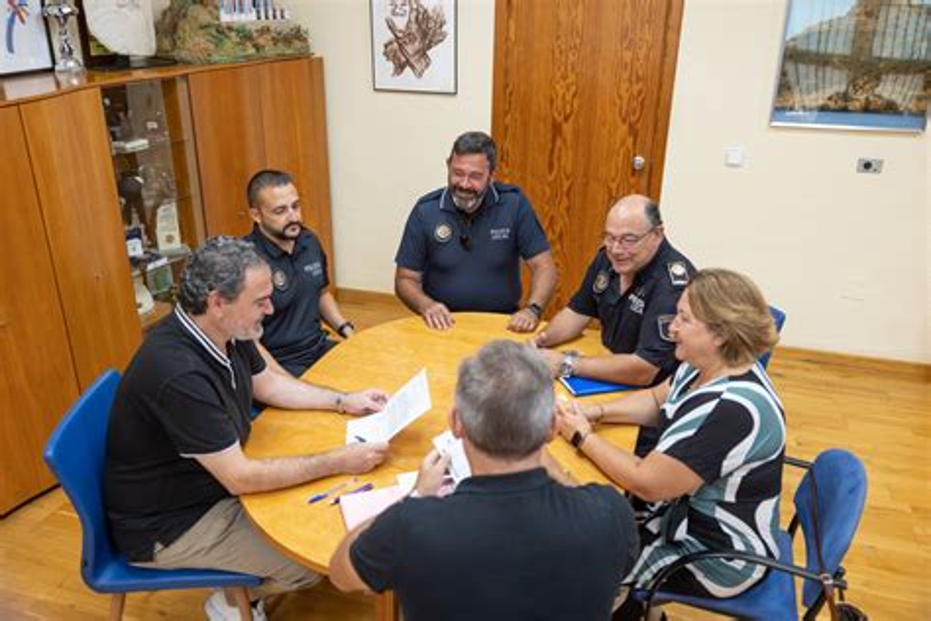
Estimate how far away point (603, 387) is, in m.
2.311
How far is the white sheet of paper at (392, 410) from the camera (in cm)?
199.3
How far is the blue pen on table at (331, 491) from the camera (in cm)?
174.6
